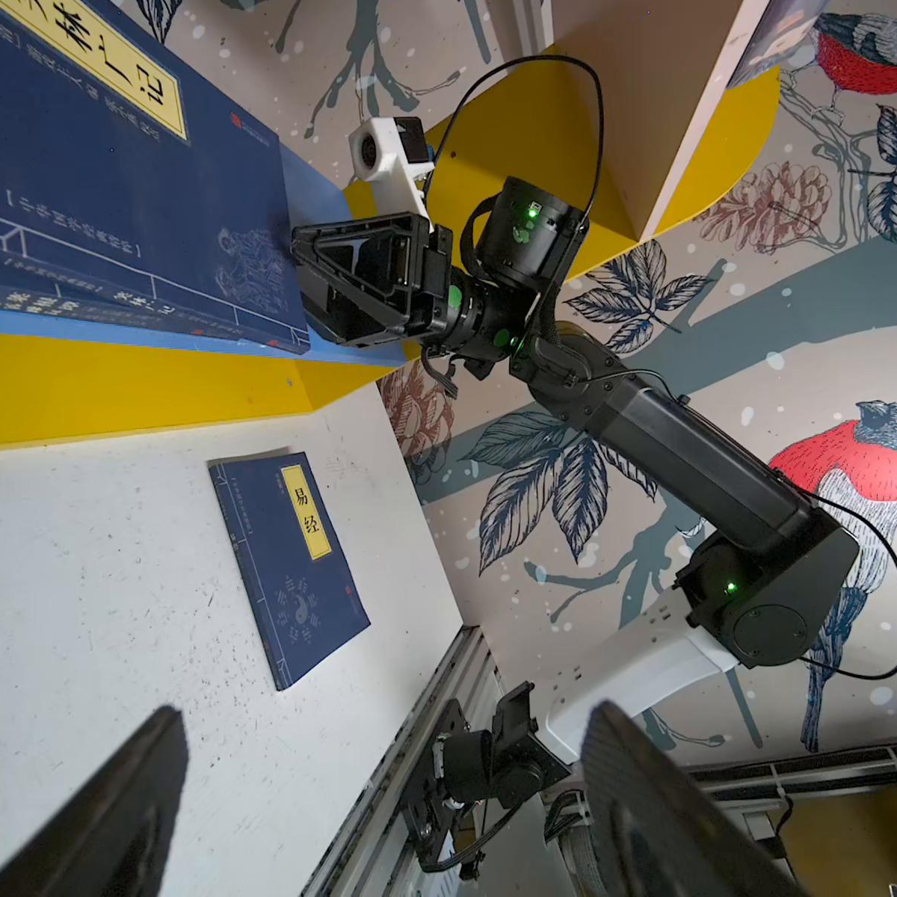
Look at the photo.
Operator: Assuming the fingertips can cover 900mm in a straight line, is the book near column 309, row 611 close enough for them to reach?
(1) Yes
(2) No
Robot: 1
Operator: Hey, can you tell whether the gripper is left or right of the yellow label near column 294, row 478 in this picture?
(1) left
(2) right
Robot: 2
